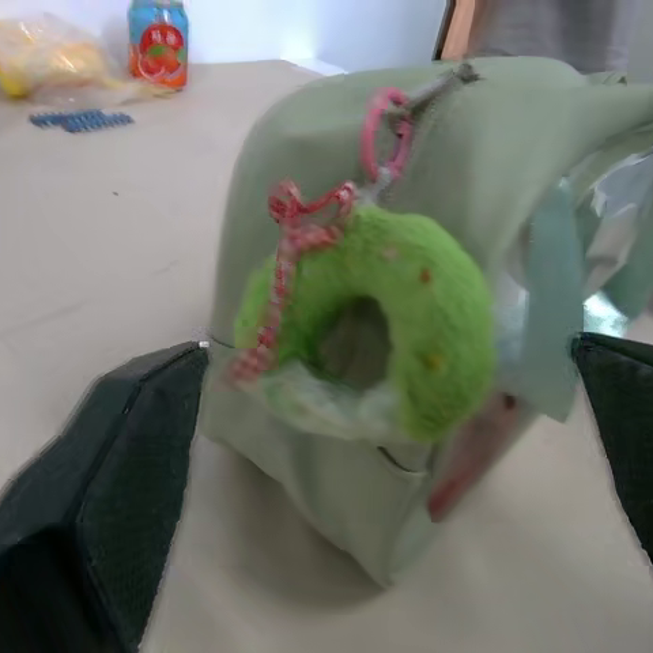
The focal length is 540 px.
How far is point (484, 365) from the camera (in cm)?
10.3
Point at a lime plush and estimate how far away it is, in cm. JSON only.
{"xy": [396, 259], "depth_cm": 10.3}
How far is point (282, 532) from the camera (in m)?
0.19
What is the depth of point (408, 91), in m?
0.13
